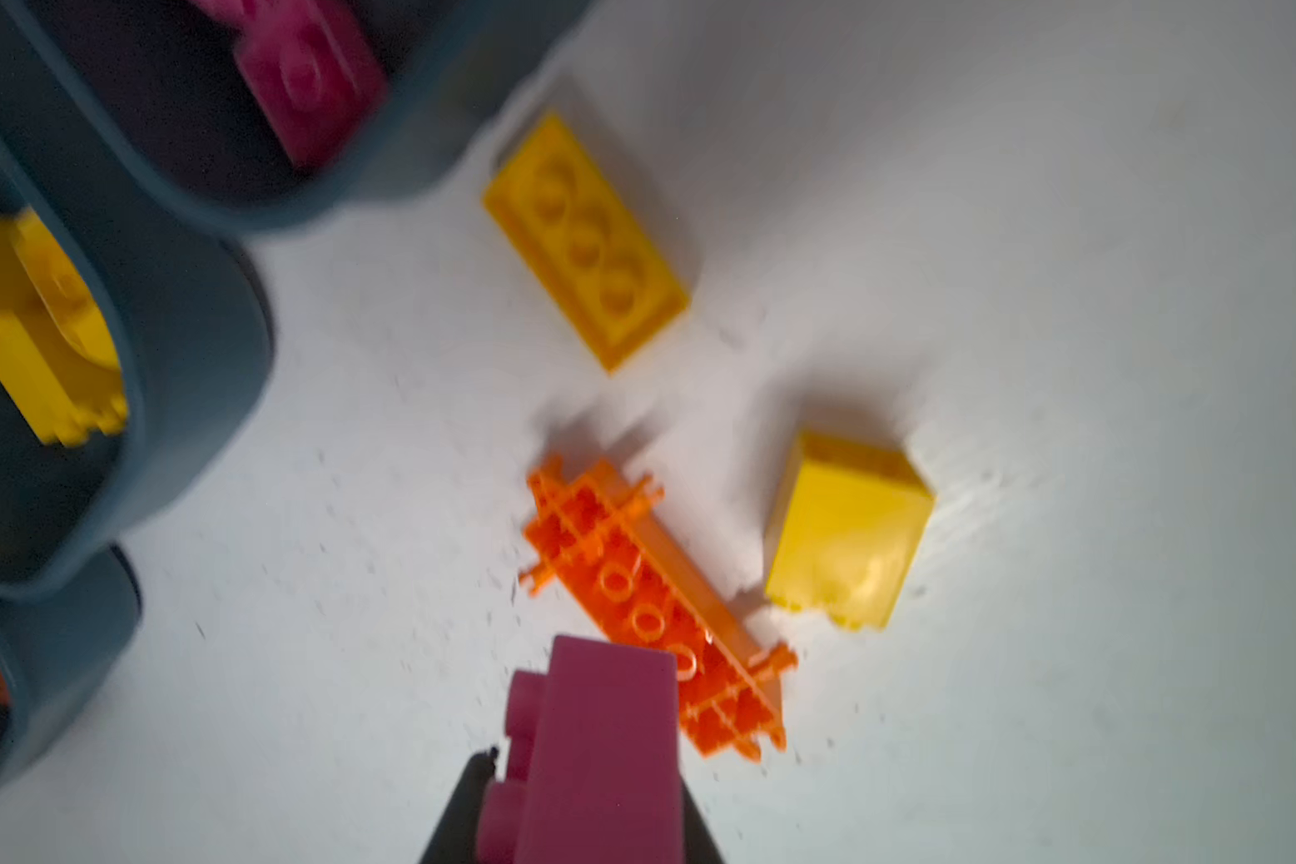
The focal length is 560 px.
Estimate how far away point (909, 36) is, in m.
0.136
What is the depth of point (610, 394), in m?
0.187
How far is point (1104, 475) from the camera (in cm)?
14.9
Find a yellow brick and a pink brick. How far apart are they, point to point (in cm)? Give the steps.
Yellow brick: pixel (564, 219), depth: about 16.3 cm
Pink brick: pixel (581, 822), depth: about 6.5 cm
Gap in the image plane: about 10.4 cm
Depth gap = 16.3 - 6.5 = 9.8 cm
Distance = sqrt(gap in the image plane^2 + depth gap^2) = sqrt(10.4^2 + 9.8^2) = 14.3 cm
